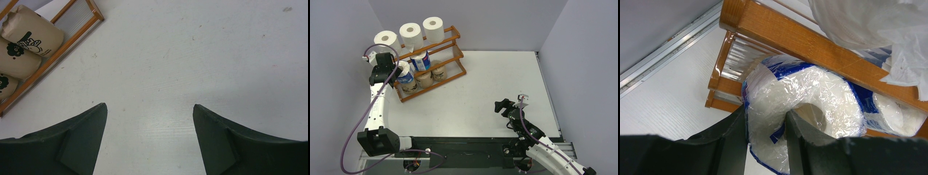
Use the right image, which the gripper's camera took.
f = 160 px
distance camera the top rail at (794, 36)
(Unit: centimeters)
11.0 cm

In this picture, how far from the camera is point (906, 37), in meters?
0.082 m

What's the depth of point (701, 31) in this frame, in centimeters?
37.0 cm

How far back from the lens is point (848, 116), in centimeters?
13.6 cm

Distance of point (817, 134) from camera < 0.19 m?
Yes

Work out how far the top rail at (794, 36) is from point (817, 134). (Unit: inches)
2.7 in

